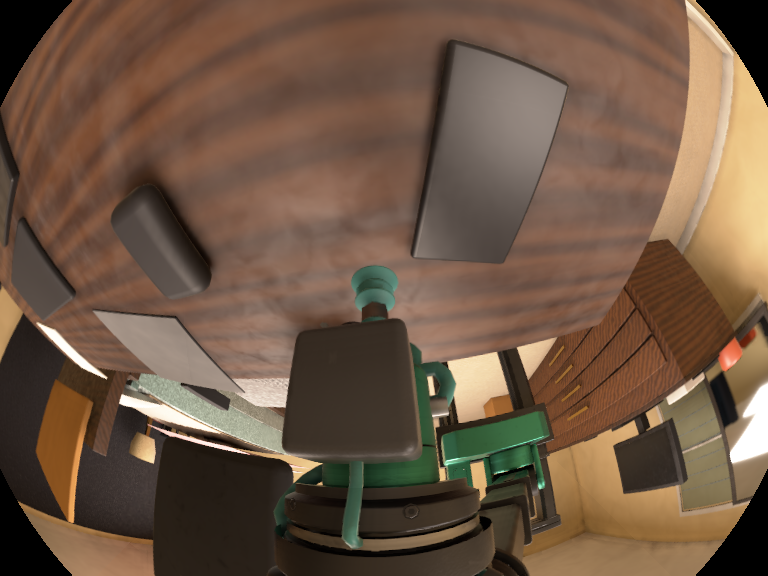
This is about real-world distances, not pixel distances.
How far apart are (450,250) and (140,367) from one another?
0.620 m

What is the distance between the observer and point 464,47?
0.254 ft

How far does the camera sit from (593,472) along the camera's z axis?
2.127 m

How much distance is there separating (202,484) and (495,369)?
234.7cm

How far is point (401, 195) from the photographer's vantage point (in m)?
0.147

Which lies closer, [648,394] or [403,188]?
[403,188]

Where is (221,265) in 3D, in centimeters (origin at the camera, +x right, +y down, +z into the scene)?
(-13.1, -1.8, 17.7)

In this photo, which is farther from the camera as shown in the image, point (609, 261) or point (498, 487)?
point (498, 487)

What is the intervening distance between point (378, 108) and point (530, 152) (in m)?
0.089

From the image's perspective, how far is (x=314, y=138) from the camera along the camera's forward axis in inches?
4.64

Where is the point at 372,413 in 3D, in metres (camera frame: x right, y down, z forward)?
(-0.002, 0.027, 0.050)

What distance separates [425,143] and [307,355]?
121 millimetres

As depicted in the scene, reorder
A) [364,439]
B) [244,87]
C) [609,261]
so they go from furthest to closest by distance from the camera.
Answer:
1. [609,261]
2. [244,87]
3. [364,439]

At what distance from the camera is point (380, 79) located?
9.7 centimetres

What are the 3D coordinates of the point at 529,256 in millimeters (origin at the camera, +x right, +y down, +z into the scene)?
(119, -26, 185)

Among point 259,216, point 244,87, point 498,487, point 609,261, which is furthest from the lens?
point 498,487

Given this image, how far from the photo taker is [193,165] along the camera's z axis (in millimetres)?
116

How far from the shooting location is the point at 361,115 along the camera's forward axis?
111 millimetres

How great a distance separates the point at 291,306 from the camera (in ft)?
0.708

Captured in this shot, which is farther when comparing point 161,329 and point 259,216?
point 161,329

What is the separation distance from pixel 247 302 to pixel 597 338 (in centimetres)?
188.5

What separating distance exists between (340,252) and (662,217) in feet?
6.873

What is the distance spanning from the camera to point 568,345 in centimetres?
163.7
